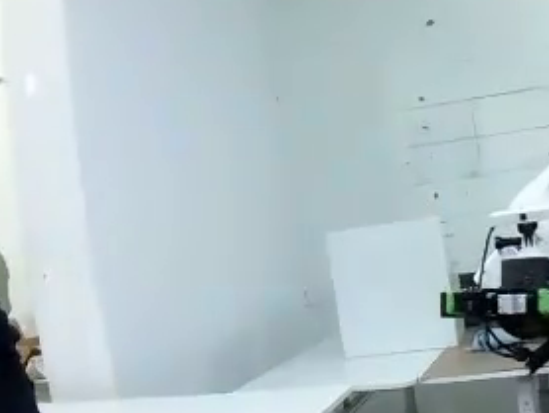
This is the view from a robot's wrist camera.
Question: Estimate the distance from the camera to the spot at (362, 50). Round it. Use a full sentence.
Answer: Seen from the camera, the spot at (362, 50) lies at a depth of 3.2m.

Question: Estimate the distance from the camera to the spot at (378, 80). Round it. Use a full sentence.
Answer: Seen from the camera, the spot at (378, 80) lies at a depth of 3.2m.

Question: Estimate the distance from the camera to the spot at (486, 125). Round it. Use a full sentence.
Answer: Seen from the camera, the spot at (486, 125) lies at a depth of 3.1m.

Question: Estimate the distance from the camera to the spot at (330, 34). Round it. Use a full sentence.
Answer: Seen from the camera, the spot at (330, 34) lies at a depth of 3.3m.

Question: Estimate the distance from the camera to the spot at (518, 12). Round it. Use a full sentence.
Answer: Seen from the camera, the spot at (518, 12) lies at a depth of 3.0m.

Question: Estimate the distance from the camera to the spot at (87, 97). Round it. Use a full sentence.
Answer: Seen from the camera, the spot at (87, 97) lies at a depth of 2.0m.

